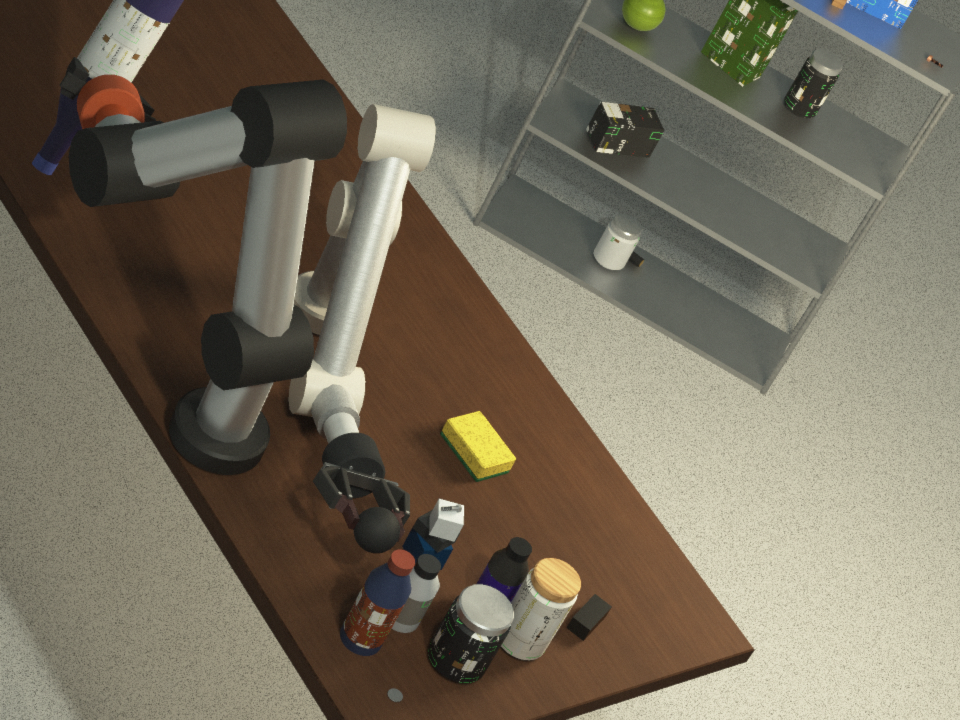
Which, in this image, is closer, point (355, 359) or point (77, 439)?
point (355, 359)

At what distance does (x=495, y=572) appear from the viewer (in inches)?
129.98

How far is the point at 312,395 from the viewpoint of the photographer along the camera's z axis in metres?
3.425

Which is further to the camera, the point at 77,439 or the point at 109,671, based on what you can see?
the point at 77,439

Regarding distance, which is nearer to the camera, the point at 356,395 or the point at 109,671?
the point at 356,395

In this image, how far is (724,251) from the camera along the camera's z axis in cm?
522.7

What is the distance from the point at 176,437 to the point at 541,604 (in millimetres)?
507

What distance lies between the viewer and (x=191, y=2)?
402.3cm

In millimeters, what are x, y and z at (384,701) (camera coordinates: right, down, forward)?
(-114, 408, 3195)

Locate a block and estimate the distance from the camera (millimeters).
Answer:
(446, 521), 3259 millimeters

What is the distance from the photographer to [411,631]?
329.0 cm

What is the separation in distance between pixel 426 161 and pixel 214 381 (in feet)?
1.342

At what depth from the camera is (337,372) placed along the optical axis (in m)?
3.440

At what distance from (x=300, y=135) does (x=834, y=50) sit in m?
2.981

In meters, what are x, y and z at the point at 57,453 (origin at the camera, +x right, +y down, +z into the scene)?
(-0.664, 0.147, 4.204)

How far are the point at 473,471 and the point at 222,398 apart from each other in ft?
1.272

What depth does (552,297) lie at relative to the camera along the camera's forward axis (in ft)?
16.177

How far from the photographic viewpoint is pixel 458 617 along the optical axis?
126.27 inches
